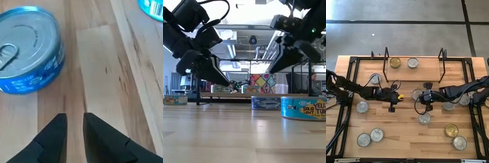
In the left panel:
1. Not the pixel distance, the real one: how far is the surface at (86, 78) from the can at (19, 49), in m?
Approx. 0.066 m
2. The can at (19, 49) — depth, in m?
Approx. 0.180 m
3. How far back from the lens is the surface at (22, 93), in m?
Approx. 0.192 m
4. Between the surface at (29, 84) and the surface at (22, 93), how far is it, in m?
Approx. 0.018 m
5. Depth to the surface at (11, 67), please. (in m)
Approx. 0.172 m
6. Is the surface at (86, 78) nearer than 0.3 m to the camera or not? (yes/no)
Yes
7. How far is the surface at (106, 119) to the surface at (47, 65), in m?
Approx. 0.066 m
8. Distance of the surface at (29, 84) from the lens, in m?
Approx. 0.179 m
